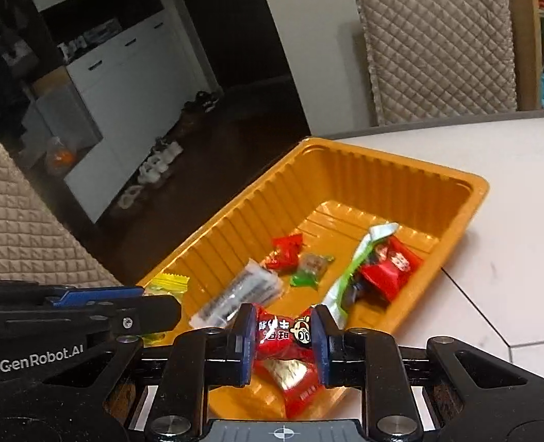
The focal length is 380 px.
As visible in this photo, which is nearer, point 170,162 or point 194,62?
point 170,162

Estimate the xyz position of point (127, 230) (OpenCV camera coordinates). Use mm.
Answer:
(-794, 51, 2012)

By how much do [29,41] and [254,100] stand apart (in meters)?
1.655

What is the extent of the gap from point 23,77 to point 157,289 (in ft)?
7.079

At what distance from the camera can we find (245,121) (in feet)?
8.368

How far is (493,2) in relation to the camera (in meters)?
0.777

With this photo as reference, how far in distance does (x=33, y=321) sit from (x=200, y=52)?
316.2 cm

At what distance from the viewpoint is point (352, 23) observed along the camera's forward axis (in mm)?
1158

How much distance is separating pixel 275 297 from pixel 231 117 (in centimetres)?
249.0

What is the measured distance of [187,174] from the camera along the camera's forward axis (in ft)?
7.394

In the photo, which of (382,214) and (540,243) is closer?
(540,243)

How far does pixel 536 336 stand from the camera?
9.43 inches

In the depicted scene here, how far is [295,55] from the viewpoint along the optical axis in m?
1.303

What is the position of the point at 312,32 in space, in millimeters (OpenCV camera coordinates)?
(138, -653, 1222)

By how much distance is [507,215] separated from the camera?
339 millimetres

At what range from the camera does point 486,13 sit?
805mm

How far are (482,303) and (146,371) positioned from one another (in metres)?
0.286

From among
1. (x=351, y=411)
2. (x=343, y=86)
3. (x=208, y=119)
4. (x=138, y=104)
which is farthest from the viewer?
(x=208, y=119)

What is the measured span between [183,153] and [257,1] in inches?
49.16

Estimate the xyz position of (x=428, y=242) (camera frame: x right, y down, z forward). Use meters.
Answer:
(0.149, 0.020, 0.347)

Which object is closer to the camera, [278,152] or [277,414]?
[277,414]

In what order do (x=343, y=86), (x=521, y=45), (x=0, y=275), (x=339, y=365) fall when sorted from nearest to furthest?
(x=339, y=365) → (x=0, y=275) → (x=521, y=45) → (x=343, y=86)

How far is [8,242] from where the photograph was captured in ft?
2.308
